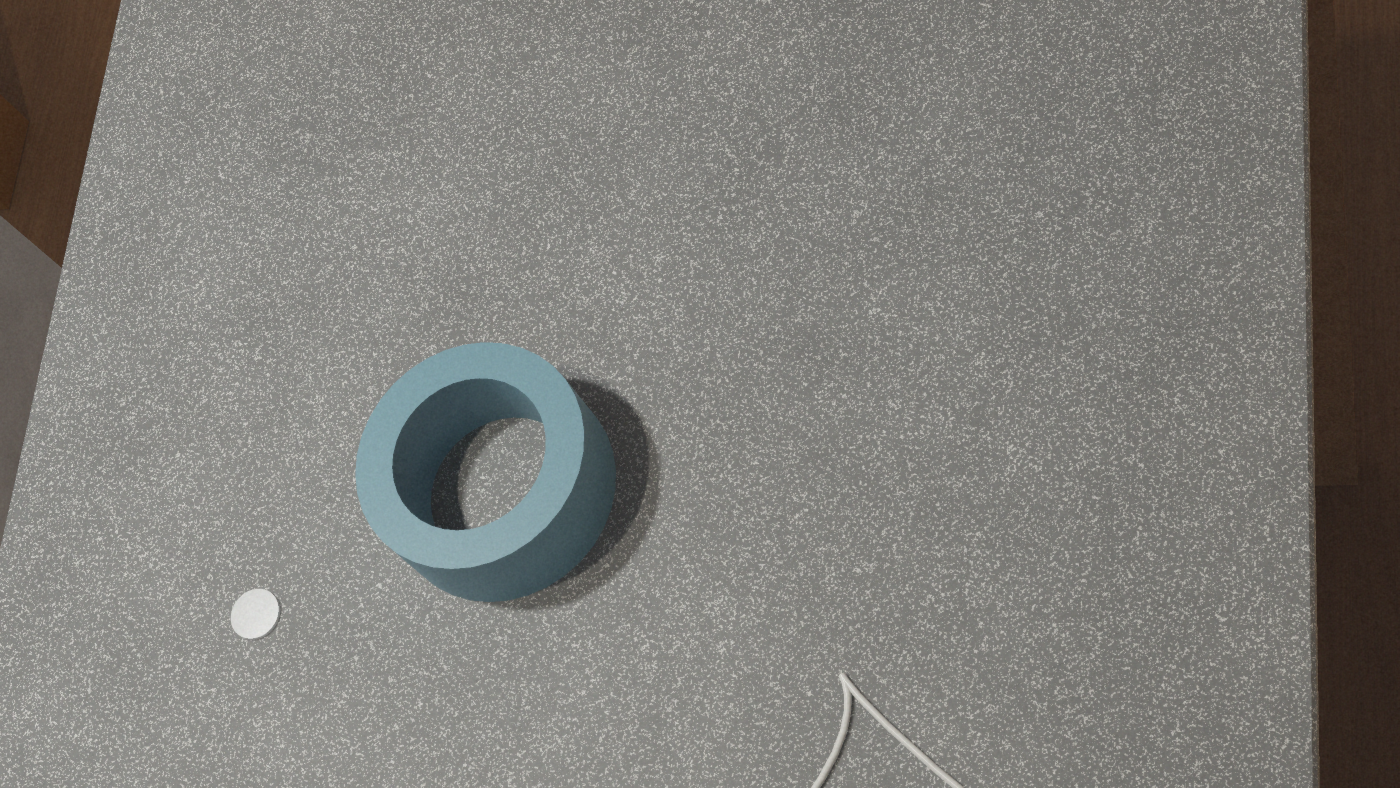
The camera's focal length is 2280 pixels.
Input: what is distance of the coin seen at (255, 614) to the camera
Use a full sentence.
Output: The z-distance from the camera to the coin seen at (255, 614) is 1.105 meters.
Input: Find the depth of point (498, 349). Use a full sentence.
Output: The photo places point (498, 349) at a depth of 1.073 meters.
Input: Please compute the straight-line distance between point (574, 421) and the coin seen at (255, 614). Use a full sentence.
Output: The distance of point (574, 421) from the coin seen at (255, 614) is about 0.193 meters.
Input: What's the camera's distance to point (130, 34)? Use a full sentence.
Output: The photo places point (130, 34) at a depth of 1.279 meters.
Input: From where this photo was taken, how far away is point (527, 412)? Use a full sentence.
Output: Relative to the camera, point (527, 412) sits at a depth of 1.100 meters.
Input: What depth does the camera see point (363, 636) at? Use a full sentence.
Output: The distance from the camera to point (363, 636) comes out to 1.087 meters.
Input: Say the depth of point (589, 541). Use a full sentence.
Output: Point (589, 541) is at a depth of 1.067 meters.
